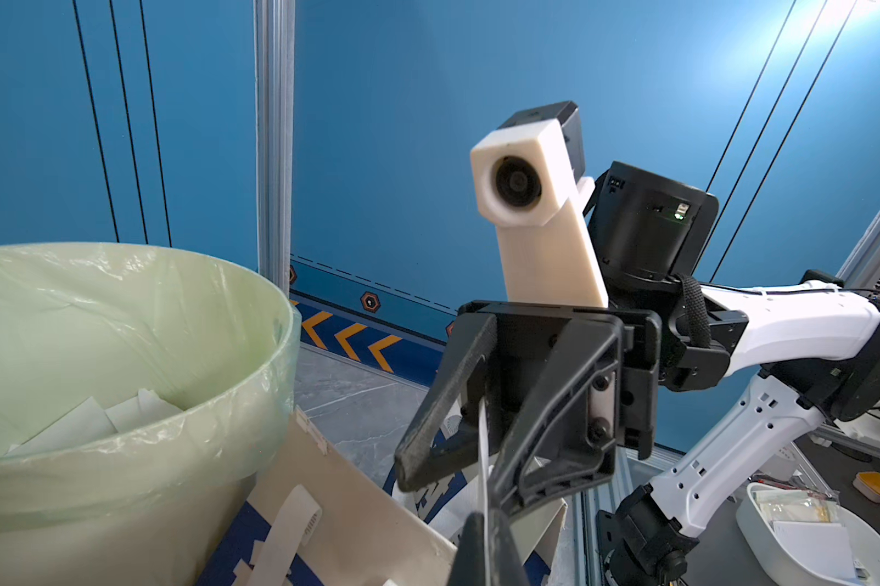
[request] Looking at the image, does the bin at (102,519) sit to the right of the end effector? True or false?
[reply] False
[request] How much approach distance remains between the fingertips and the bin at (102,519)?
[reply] 7 centimetres
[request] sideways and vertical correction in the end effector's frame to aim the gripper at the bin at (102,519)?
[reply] Left: 21 centimetres, down: 9 centimetres
